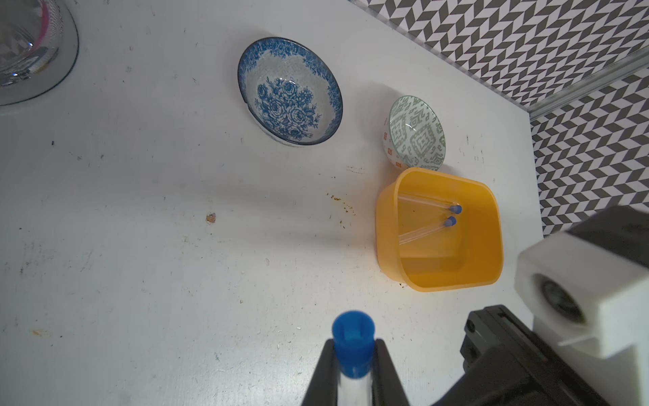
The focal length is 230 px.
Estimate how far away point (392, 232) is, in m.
0.31
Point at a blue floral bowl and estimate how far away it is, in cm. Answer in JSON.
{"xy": [289, 89], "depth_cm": 30.4}
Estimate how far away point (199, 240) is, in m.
0.25
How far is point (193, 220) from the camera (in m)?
0.25
